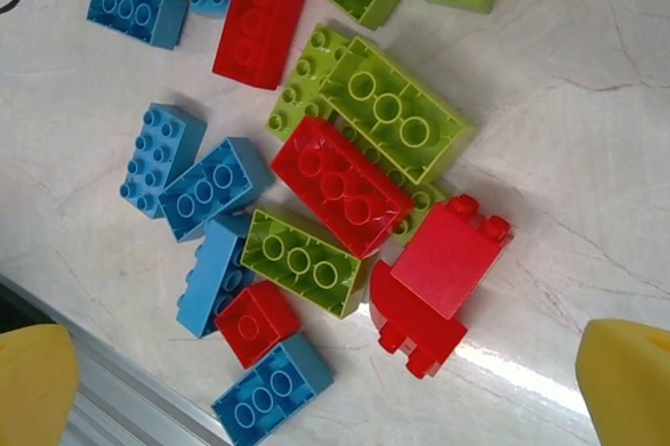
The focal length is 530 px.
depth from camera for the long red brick The camera is separated from the long red brick by 242 millimetres.
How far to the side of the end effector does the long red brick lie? The off-center distance of the long red brick from the gripper centerline is 10 millimetres right.
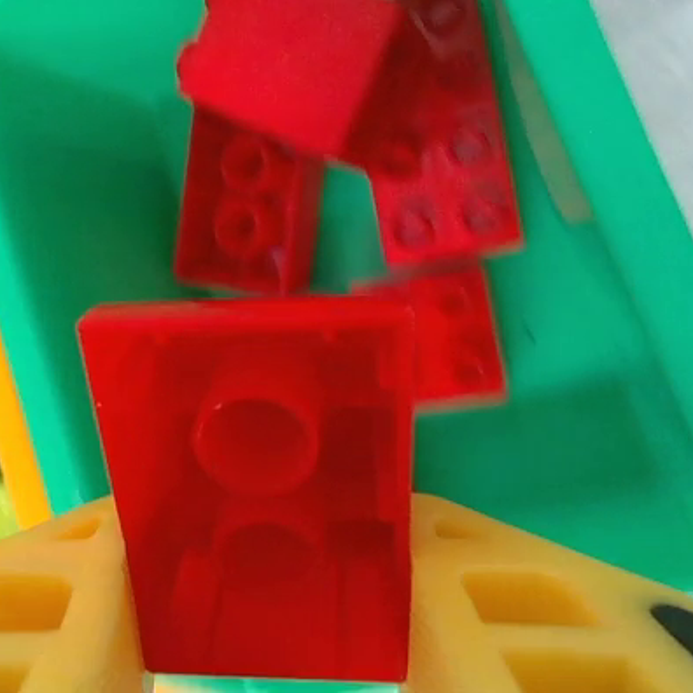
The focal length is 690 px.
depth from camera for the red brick The camera is separated from the red brick by 70 millimetres.
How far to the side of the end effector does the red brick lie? The off-center distance of the red brick from the gripper centerline is 2 millimetres left.
